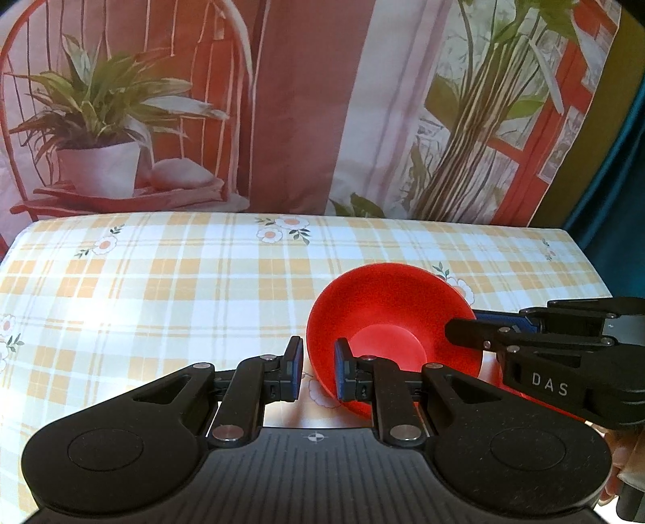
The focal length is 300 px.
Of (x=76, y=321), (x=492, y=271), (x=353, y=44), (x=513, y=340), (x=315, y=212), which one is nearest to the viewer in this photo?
(x=513, y=340)

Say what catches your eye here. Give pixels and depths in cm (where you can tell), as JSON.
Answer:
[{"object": "red bowl", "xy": [386, 322], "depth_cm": 21.9}, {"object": "dark teal curtain", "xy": [621, 193]}, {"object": "table", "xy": [161, 282], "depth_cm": 23.4}]

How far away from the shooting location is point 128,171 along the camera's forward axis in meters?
0.314

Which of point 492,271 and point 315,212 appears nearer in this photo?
point 492,271

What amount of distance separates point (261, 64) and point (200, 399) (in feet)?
0.988

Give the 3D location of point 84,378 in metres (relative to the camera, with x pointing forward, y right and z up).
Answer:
(0.163, -0.172, -0.080)

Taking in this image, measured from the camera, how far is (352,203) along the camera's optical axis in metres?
0.405

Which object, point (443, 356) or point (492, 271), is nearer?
point (443, 356)

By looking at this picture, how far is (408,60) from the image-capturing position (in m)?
0.251

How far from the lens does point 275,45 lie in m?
0.234

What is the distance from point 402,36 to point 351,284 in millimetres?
261

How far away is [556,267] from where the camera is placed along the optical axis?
33.8 centimetres

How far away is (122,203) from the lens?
34.2 cm

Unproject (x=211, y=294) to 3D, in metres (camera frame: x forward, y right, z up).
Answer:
(0.236, -0.086, -0.019)

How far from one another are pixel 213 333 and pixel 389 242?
202 millimetres

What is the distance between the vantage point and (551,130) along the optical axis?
300 millimetres

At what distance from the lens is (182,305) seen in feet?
0.732
